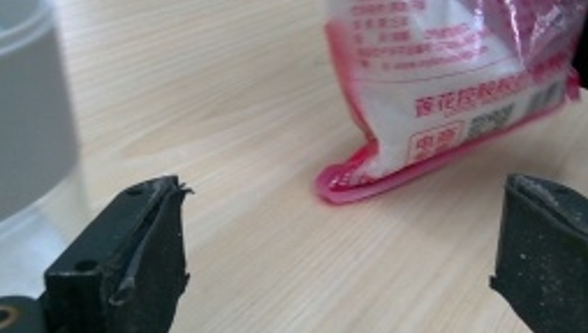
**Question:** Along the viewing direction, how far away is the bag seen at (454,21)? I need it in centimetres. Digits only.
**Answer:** 20.6

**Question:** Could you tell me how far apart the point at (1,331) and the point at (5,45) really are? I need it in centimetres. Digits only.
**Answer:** 5.3

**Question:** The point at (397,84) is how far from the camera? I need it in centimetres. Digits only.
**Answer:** 21.1

